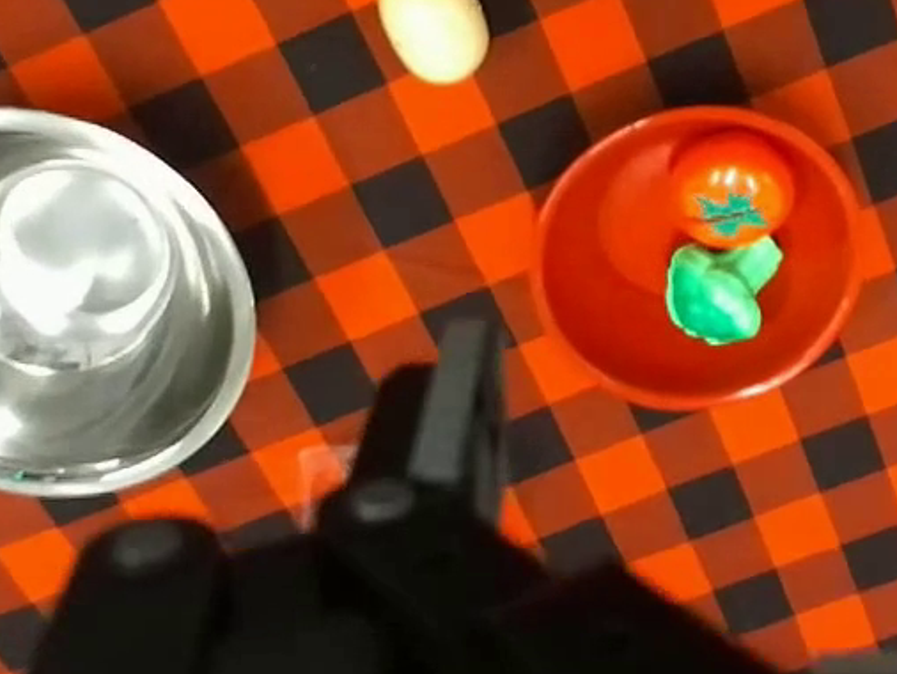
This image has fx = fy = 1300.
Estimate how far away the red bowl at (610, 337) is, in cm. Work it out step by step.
Actual span ≈ 14.9 cm
Opposite edges: (604, 141), (803, 370)
Apparent span = √((803 − 604)² + (370 − 141)²) = 303 px
Depth = focal length × actual span / apparent span = 1300 × 14.9 / 303 = 63.9 cm
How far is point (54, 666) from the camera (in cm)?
9.6
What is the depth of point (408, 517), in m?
0.114
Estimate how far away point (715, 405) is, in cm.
65.0
